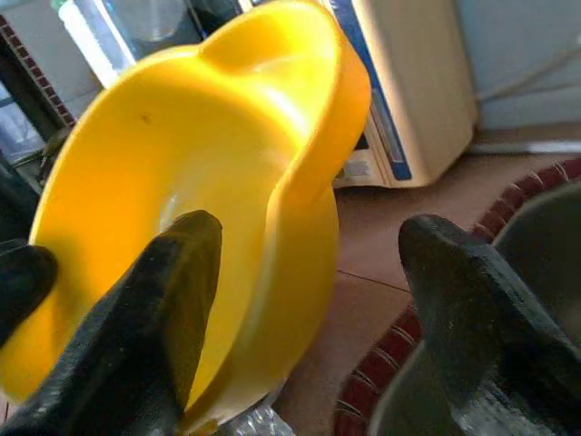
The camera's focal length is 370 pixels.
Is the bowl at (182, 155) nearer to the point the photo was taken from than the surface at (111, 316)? no
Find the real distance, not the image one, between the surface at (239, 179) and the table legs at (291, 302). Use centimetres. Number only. not in frame
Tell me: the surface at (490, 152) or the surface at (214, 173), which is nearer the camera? surface at (214, 173)
